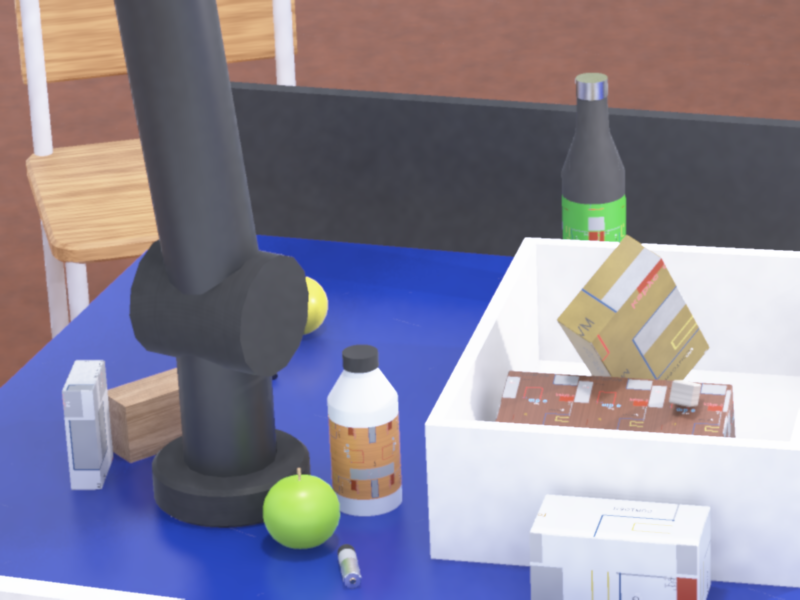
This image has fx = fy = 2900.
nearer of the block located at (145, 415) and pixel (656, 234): The block located at (145, 415).
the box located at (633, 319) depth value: 2.43 meters.
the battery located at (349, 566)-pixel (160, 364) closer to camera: The battery located at (349, 566).
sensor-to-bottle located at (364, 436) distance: 2.40 meters.
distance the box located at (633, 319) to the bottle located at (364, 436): 0.25 meters.
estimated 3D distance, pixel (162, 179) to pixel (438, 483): 0.33 meters.
